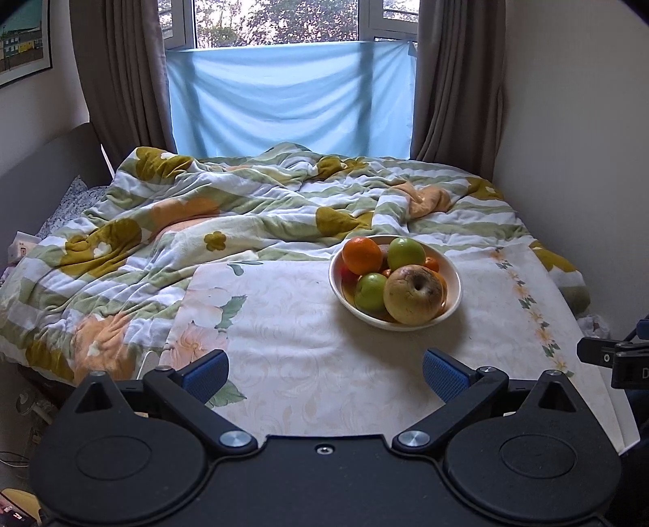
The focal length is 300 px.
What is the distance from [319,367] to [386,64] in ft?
4.856

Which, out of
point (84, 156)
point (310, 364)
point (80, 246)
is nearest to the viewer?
point (310, 364)

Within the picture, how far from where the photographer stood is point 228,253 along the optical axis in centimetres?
79.1

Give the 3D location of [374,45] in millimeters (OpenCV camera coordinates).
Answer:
(235, -1152, 1115)

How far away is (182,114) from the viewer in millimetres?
1295

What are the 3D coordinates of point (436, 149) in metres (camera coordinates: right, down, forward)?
(0.555, -0.672, 1.337)

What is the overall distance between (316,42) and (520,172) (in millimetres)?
1122

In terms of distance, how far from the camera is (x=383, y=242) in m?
0.488

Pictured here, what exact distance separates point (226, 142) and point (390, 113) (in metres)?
0.882

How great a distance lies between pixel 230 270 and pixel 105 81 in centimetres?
141.0

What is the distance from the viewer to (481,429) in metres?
0.060

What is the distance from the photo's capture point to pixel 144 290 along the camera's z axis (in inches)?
27.40

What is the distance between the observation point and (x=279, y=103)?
131.5 cm

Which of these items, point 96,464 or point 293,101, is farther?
point 293,101

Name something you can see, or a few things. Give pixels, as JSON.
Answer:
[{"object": "framed wall posters", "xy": [24, 45]}]

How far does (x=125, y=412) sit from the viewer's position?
0.206 feet

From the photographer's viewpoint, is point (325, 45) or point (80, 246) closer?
point (80, 246)

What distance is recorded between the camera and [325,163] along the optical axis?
1171 mm
